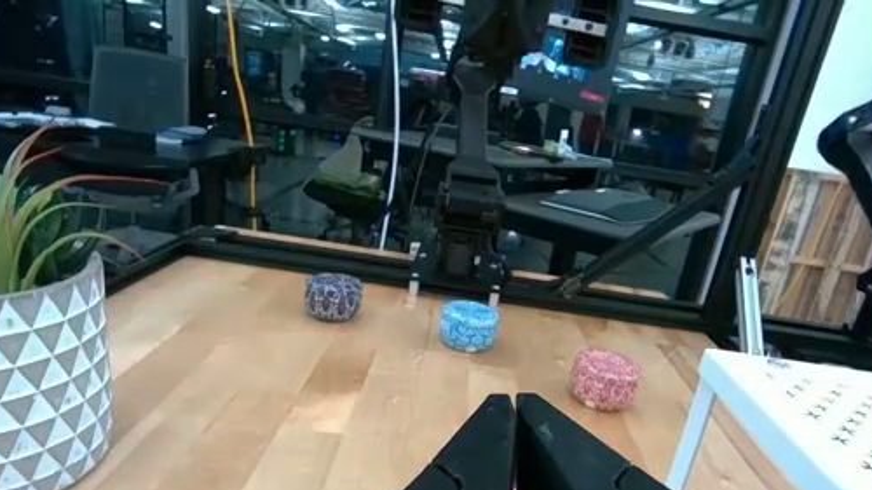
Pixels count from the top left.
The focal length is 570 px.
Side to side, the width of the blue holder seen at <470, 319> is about 59 mm.
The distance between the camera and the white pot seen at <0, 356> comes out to 274 mm.
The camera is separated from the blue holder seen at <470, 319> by 593 mm.
